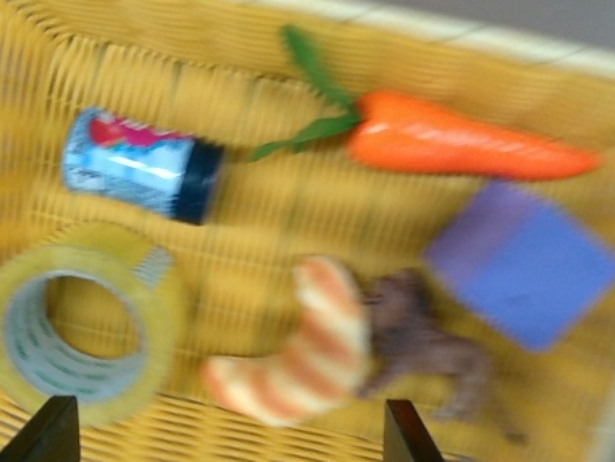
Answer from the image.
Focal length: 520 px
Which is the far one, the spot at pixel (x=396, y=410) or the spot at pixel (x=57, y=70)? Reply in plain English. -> That would be the spot at pixel (x=57, y=70).
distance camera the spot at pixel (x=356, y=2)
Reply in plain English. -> The spot at pixel (x=356, y=2) sits about 29.4 centimetres away.
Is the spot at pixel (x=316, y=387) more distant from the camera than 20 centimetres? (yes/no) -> yes
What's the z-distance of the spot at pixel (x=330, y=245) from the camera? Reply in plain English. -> Maybe 32.6 centimetres.
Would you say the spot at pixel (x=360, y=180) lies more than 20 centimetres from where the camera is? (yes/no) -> yes
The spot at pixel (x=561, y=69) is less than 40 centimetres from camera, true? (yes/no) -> yes
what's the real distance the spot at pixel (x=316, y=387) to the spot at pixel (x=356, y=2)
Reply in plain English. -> About 22.4 centimetres apart.
